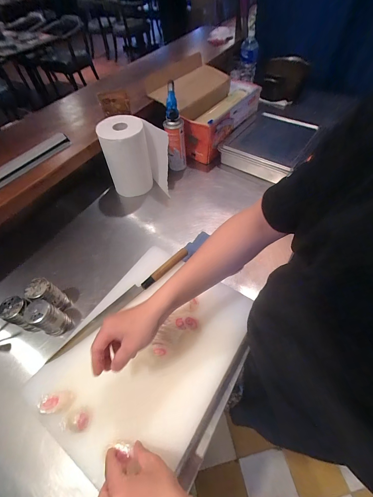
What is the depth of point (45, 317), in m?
0.465
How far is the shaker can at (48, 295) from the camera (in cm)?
52.2
